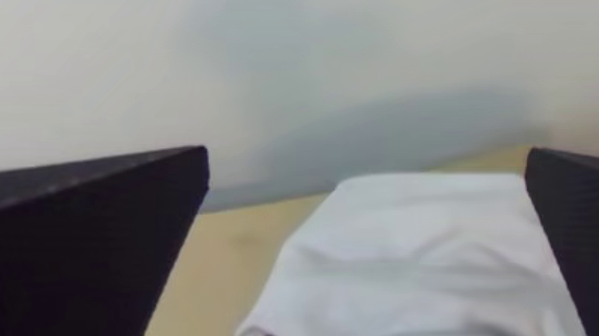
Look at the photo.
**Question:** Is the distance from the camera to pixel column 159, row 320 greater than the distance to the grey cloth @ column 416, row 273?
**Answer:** Yes

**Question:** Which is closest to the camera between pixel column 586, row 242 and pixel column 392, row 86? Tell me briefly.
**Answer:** pixel column 586, row 242

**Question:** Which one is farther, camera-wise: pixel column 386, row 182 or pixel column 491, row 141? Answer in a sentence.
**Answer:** The more distant is pixel column 491, row 141.

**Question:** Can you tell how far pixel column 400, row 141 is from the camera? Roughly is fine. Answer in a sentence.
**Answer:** Pixel column 400, row 141 sits about 57 cm away.

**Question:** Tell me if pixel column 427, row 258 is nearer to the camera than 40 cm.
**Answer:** Yes

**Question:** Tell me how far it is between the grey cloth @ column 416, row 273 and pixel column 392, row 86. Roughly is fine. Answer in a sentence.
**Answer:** The distance is about 29 cm.

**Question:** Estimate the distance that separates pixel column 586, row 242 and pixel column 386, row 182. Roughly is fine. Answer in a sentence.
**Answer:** They're about 22 cm apart.

